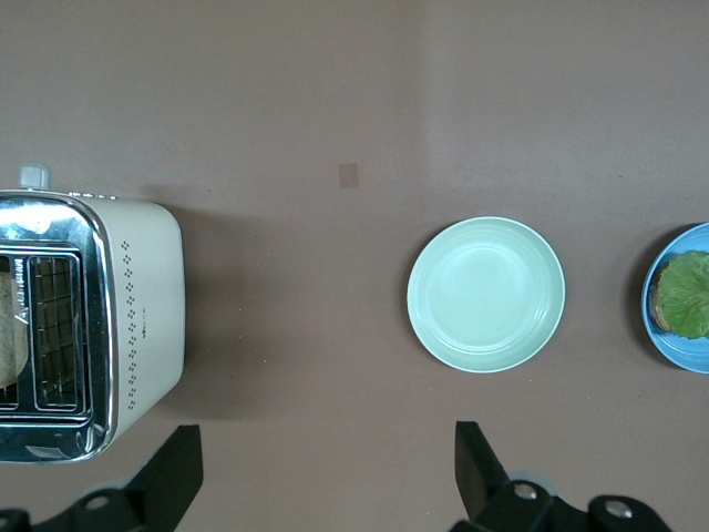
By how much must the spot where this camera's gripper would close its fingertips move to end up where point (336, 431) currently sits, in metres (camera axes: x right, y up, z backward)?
(-0.019, -0.155, -0.415)

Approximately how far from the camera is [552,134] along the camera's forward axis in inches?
21.17

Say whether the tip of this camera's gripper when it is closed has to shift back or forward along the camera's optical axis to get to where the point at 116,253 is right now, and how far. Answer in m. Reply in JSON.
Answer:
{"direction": "forward", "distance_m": 0.222}

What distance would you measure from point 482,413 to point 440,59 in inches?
18.17

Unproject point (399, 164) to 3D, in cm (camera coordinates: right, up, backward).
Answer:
(5.2, 13.4, -54.0)

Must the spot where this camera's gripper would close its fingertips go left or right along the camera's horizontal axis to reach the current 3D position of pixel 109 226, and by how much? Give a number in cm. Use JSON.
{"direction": "left", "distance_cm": 21.3}

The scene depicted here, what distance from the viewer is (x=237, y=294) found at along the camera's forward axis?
55.7 centimetres

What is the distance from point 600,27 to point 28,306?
0.692 meters

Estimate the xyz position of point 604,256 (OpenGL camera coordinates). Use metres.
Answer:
(0.321, 0.018, -0.555)

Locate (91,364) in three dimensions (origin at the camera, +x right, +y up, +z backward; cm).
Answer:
(-23.8, -8.3, -38.0)

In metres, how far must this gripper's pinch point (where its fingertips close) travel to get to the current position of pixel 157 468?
0.065

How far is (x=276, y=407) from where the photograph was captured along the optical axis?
1.886 feet

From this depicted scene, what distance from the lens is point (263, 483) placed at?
1.927 ft

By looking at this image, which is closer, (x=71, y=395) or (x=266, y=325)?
(x=71, y=395)

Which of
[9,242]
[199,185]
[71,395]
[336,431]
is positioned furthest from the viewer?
[336,431]

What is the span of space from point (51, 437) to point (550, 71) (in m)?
0.668

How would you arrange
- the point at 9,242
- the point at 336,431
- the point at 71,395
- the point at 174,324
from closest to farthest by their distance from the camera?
the point at 9,242
the point at 71,395
the point at 174,324
the point at 336,431

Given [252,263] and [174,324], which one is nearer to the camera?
[174,324]

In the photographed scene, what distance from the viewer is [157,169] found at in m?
0.538

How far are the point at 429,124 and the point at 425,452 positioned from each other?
43.3cm

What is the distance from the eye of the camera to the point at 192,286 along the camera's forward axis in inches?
21.86

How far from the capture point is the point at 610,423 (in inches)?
22.86

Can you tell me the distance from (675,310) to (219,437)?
61.1 cm

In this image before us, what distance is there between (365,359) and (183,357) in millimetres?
233

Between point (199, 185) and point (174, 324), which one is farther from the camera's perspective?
point (199, 185)

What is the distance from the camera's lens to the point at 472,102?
1.747ft

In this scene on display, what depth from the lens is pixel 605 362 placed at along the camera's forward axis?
57.1cm
